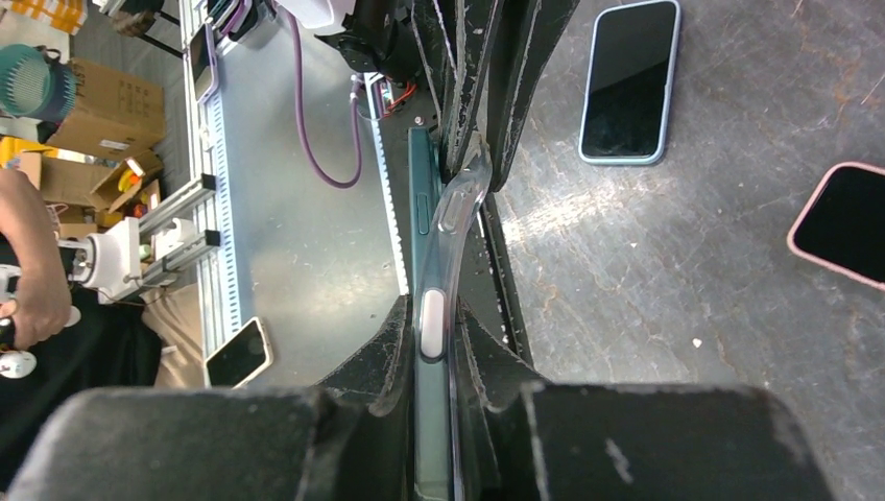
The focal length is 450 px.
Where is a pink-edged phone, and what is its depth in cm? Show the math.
Pixel: (837, 232)
Endpoints: (835, 166), (835, 270)
Apparent size = 270 - 166 = 104 px
Actual size ~ 7.7 cm
Distance = focal length * actual size / apparent size = 450 * 7.7 / 104 = 33.3 cm
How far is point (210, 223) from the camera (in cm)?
81.7
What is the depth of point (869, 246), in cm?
31.5
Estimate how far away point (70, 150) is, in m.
2.648
